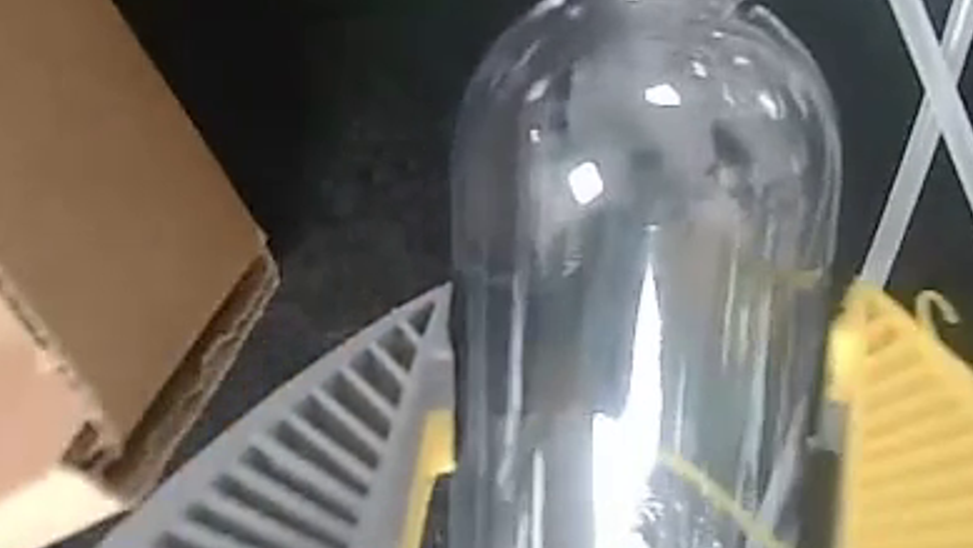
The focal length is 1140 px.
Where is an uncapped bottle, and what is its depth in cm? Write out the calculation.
Pixel: (649, 133)
Endpoints: (450, 310), (828, 313)
Span in pixels = √((828 − 450)² + (313 − 310)²) = 378 px
Real span ≈ 4.1 cm
Distance from the camera = focal length × real span ÷ span in pixels = 1140 × 4.1 ÷ 378 = 12.4 cm
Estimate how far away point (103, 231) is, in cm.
11.7
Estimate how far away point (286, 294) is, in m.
0.156
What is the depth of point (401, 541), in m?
0.102
